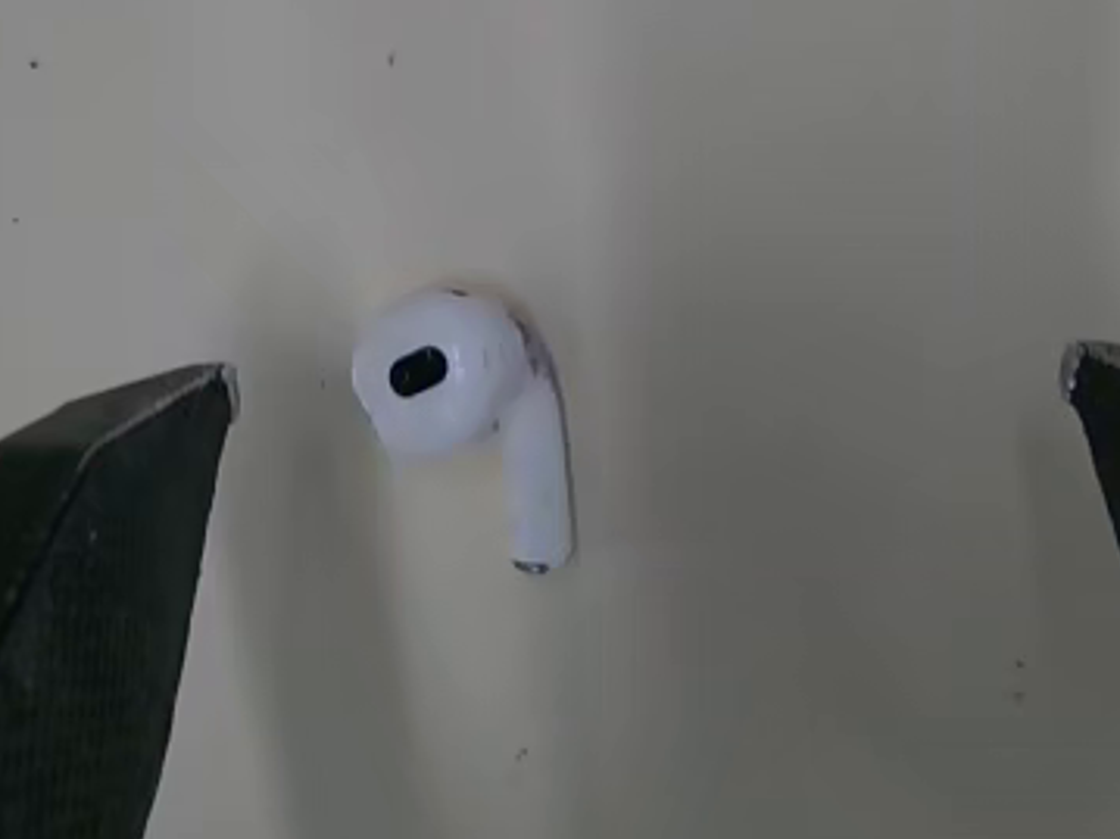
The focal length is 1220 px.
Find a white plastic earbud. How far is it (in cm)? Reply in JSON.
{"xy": [444, 369], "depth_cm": 11.3}
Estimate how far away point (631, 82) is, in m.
0.114
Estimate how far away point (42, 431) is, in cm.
8.0
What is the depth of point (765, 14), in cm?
11.2
